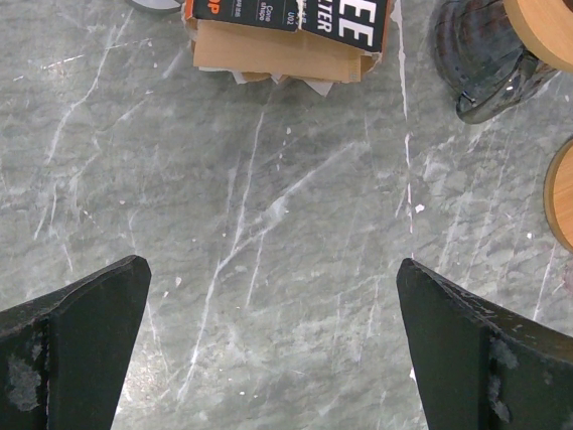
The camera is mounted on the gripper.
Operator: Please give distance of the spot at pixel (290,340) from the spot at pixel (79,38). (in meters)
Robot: 0.278
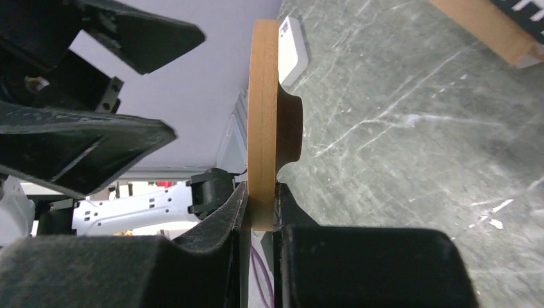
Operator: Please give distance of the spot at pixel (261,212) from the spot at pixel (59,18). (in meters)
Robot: 0.199
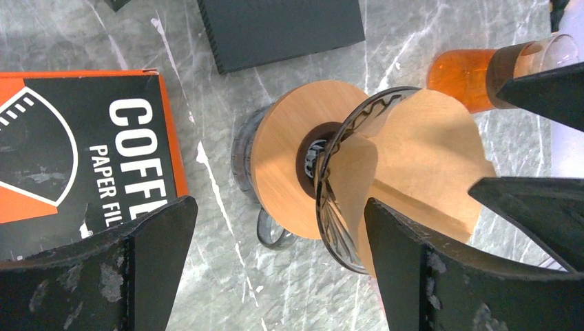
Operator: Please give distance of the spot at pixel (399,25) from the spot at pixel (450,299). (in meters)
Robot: 0.372
